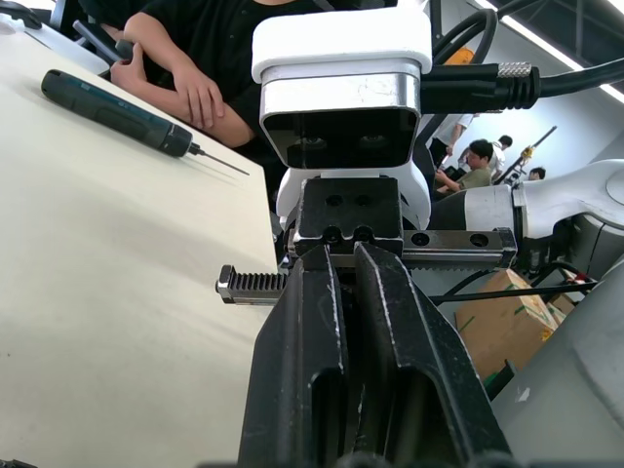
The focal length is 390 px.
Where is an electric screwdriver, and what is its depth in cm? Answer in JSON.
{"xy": [65, 90], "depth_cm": 43.6}
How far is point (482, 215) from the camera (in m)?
0.303
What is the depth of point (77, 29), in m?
0.944
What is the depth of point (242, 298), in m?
0.135
